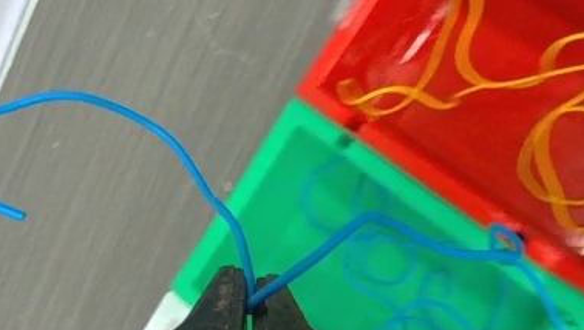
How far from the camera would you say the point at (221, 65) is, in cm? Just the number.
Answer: 43.3
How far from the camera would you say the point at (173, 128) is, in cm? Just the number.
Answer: 44.4
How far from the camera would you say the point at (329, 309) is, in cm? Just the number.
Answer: 39.2
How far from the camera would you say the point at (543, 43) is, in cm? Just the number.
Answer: 35.8
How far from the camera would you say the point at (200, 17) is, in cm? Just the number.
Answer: 44.1
